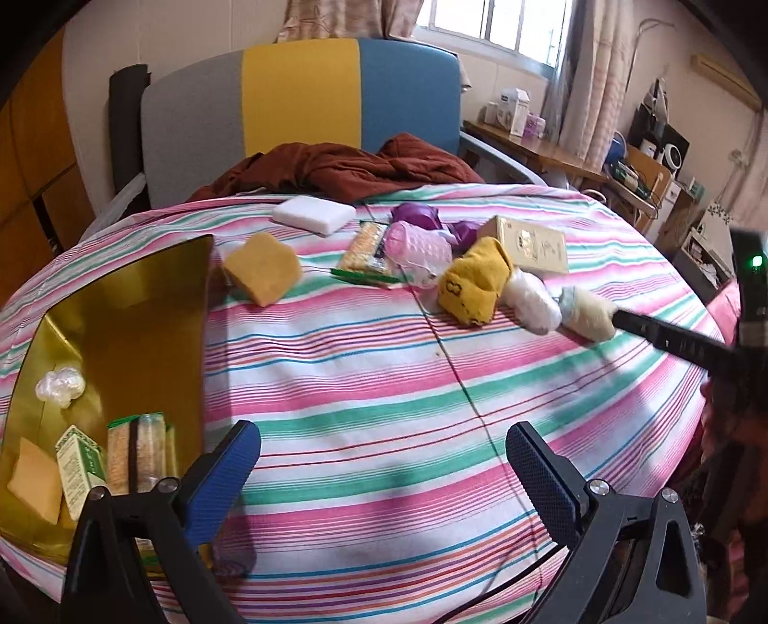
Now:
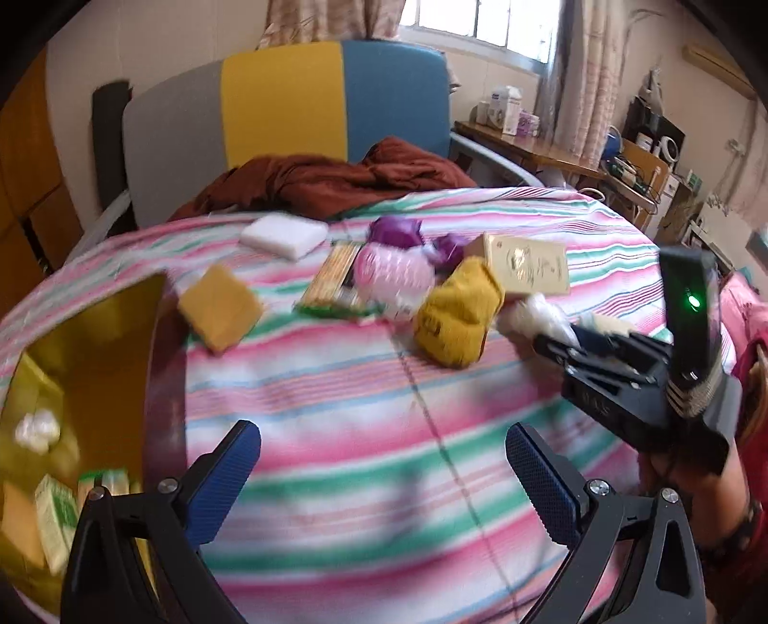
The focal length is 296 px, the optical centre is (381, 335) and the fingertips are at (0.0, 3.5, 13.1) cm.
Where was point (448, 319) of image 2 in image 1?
[467, 283]
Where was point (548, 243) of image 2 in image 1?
[550, 230]
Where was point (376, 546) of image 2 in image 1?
[409, 472]
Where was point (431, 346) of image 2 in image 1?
[453, 306]
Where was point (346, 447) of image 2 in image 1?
[381, 385]
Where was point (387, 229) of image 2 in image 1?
[408, 213]
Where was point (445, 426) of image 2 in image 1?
[467, 371]
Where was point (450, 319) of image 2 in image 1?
[468, 284]
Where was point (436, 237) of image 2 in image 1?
[451, 223]
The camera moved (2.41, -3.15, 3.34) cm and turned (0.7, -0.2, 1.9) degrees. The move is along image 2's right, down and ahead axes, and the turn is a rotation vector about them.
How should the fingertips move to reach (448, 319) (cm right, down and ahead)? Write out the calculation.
Match in image 1: (467, 283)
Lens distortion: too large to triangulate
Depth by eye ≈ 20.0 cm
Right of the camera = (x - centre x) × depth / focal length = (448 - 381) × 20.0 / 296 = 4.5 cm
Down from the camera = (y - centre y) × depth / focal length = (319 - 335) × 20.0 / 296 = -1.1 cm
From the fingertips = (right, down, depth) - fingertips = (4.5, -1.1, 20.0) - (0.0, 3.5, 13.1) = (4.5, -4.6, 6.9) cm
Between the fingers? no
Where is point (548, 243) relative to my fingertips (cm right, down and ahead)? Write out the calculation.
Match in image 1: (550, 230)
Lens distortion: too large to triangulate
Depth by eye ≈ 24.6 cm
Right of the camera ≈ 16.3 cm
Down from the camera ≈ -9.1 cm
From the fingertips = (right, down, depth) - fingertips = (16.3, -9.1, 24.6) - (0.0, 3.5, 13.1) = (16.3, -12.6, 11.5) cm
Between the fingers? no
